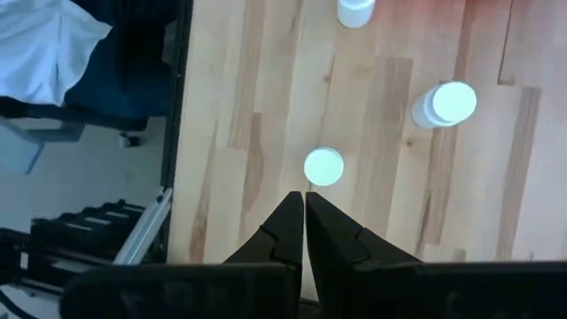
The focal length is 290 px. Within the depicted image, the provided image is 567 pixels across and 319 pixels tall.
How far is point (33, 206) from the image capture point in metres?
1.336

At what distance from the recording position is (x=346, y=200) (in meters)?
0.343

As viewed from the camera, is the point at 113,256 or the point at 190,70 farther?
the point at 113,256

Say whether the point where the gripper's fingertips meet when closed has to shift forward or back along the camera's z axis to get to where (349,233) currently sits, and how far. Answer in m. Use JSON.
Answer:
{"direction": "back", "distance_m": 0.037}

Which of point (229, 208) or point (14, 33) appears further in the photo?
point (14, 33)

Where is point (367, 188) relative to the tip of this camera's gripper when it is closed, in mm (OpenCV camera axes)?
(89, 16, 228)

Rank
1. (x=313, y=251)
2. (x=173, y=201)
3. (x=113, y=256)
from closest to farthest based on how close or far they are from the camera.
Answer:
(x=313, y=251) → (x=173, y=201) → (x=113, y=256)

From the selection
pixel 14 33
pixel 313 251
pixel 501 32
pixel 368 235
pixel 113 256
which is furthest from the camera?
pixel 14 33

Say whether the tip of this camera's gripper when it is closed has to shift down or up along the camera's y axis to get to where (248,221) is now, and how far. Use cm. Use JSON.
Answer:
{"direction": "down", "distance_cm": 6.1}

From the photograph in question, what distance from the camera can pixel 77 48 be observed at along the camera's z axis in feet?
2.152

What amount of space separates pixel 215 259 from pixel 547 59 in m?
0.441

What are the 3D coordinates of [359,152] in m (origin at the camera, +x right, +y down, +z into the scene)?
(0.090, -0.007, 0.337)

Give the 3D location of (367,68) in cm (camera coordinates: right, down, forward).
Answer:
(9.9, -10.4, 33.2)

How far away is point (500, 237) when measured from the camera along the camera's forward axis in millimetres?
315

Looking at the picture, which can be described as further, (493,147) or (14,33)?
(14,33)

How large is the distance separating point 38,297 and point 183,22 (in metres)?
0.467

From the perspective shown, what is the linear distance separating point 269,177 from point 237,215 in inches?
2.58

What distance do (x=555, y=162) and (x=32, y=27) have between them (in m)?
0.894

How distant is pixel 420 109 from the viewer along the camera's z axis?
0.969 feet

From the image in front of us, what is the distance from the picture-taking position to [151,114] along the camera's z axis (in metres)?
0.741

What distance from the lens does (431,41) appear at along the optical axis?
31.7 cm

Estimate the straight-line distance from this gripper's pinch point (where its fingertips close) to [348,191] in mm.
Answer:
243

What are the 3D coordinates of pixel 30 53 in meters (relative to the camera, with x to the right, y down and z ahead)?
(-0.530, -0.223, 0.603)

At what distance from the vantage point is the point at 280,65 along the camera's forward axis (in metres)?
0.351

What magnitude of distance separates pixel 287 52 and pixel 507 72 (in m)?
0.241

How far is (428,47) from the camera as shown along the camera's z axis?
31.8cm
